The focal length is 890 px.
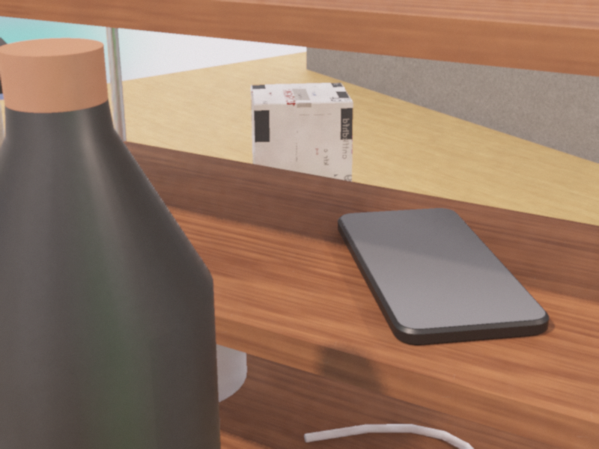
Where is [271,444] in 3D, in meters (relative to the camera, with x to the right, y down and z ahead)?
(-0.018, 0.142, 0.575)

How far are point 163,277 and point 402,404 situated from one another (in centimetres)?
38.5

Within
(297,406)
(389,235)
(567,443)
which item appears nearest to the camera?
(567,443)

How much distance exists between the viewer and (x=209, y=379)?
28.8 centimetres

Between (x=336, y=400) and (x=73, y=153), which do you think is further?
(x=336, y=400)

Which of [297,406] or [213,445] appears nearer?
[213,445]

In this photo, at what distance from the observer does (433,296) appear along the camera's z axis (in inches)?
16.66

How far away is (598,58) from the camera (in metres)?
0.296

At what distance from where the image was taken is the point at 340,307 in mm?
432

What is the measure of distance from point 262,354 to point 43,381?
17.6 cm

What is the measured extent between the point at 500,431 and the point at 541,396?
242 millimetres

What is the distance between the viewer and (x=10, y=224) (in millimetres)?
254

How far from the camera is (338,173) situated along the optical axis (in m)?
0.690

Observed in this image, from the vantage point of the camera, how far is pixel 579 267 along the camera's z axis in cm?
47.4

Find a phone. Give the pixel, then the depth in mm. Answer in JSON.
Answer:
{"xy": [438, 278], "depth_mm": 442}

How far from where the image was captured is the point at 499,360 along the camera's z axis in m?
0.384

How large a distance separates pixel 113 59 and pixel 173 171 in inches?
4.47

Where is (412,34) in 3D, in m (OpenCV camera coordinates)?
(0.042, -0.070, 0.328)
